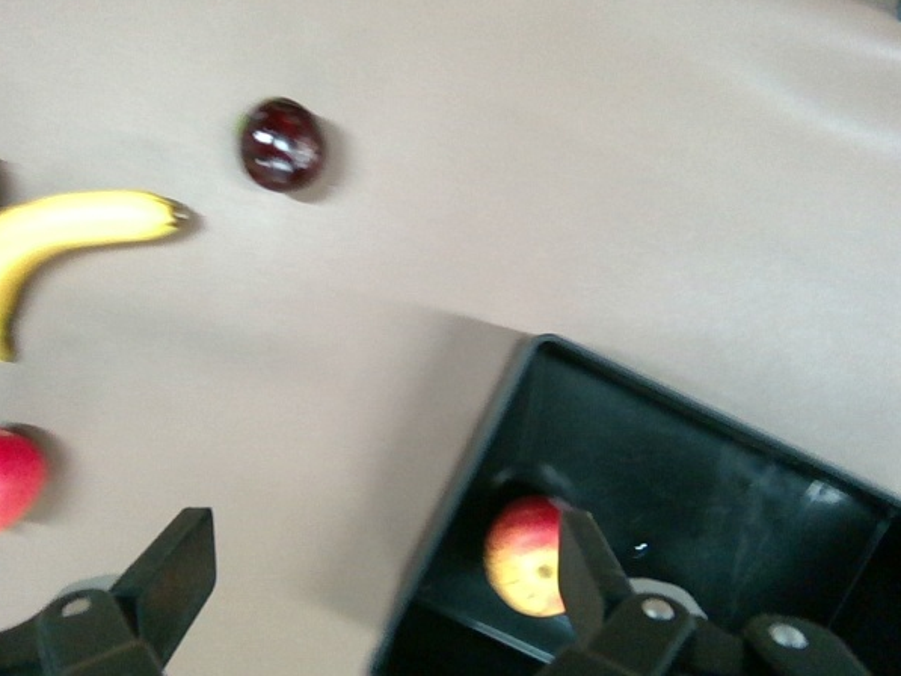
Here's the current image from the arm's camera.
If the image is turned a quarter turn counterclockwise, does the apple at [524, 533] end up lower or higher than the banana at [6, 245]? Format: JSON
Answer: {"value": "higher"}
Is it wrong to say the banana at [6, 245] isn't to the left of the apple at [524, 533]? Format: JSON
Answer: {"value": "yes"}
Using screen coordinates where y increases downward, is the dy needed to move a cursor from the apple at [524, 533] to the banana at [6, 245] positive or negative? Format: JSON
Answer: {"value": "negative"}
